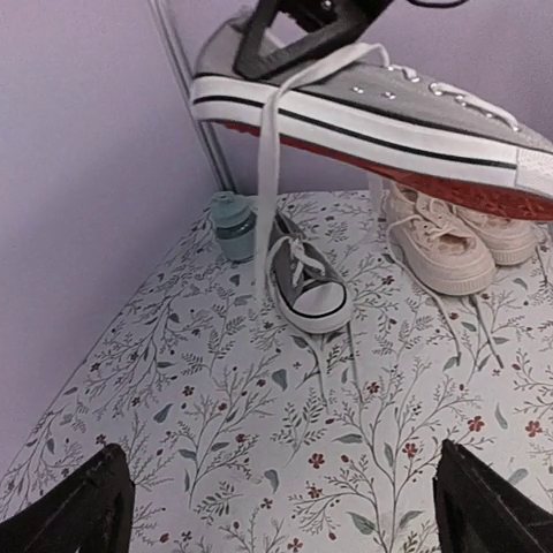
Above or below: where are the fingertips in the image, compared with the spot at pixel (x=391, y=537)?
Above.

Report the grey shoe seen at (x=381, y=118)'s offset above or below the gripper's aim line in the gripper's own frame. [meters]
0.078 meters up.

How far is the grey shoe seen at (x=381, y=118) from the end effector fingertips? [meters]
Roughly 0.164 meters.

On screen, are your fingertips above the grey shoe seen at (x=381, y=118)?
No.

